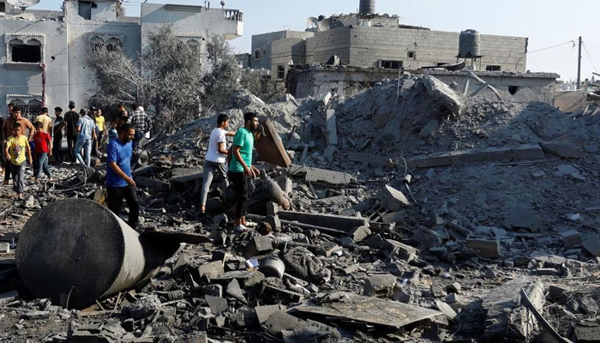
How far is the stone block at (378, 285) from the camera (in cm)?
620.7
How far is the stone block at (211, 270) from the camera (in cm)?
616.4
